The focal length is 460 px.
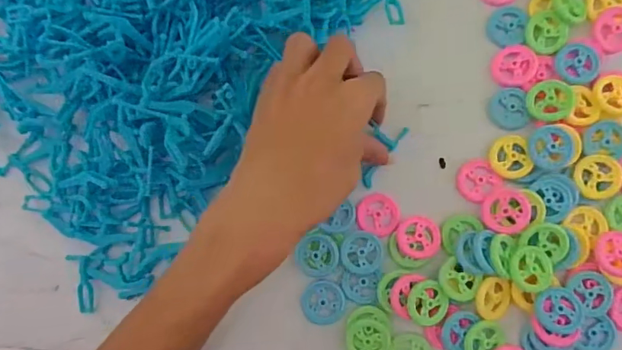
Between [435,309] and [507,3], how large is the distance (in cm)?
22.5

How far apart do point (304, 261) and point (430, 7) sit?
0.21 metres

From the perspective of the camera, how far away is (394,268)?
0.31 m

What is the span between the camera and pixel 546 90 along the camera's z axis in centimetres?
32.2

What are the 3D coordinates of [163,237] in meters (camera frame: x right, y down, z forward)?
(-0.106, 0.046, 0.326)

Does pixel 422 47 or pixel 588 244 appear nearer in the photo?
pixel 588 244

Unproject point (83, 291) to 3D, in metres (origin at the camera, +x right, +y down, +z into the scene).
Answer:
(-0.160, 0.083, 0.316)

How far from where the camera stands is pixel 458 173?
0.32 m

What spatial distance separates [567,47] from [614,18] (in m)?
0.04

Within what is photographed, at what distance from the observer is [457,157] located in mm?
327

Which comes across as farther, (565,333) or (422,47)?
(422,47)

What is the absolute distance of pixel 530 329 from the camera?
294 mm

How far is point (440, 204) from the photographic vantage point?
1.064ft

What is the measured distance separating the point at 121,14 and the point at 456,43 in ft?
0.77

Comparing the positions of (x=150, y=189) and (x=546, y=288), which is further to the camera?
(x=150, y=189)

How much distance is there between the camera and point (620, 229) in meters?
0.31

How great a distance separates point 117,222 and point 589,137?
0.33 m

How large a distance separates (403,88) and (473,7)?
0.253 feet

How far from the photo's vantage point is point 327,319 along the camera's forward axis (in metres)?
0.31

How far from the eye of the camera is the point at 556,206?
0.31 metres

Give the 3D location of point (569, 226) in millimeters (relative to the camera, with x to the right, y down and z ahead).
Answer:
(175, 36, 311)
